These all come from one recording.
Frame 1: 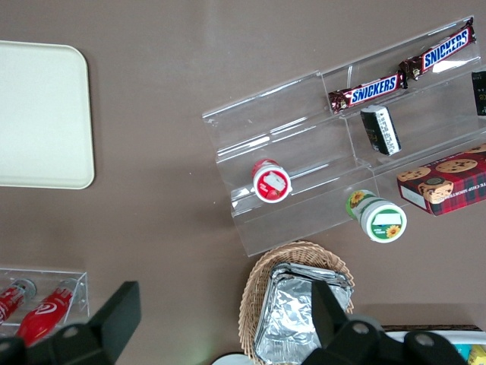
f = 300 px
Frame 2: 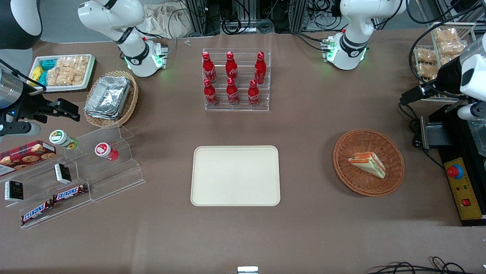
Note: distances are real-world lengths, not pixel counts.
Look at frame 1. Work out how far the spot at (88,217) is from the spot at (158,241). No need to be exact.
Around 6 inches
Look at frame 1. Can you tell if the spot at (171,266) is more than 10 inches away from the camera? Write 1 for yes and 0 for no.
1
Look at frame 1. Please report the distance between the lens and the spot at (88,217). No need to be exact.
Around 23 inches
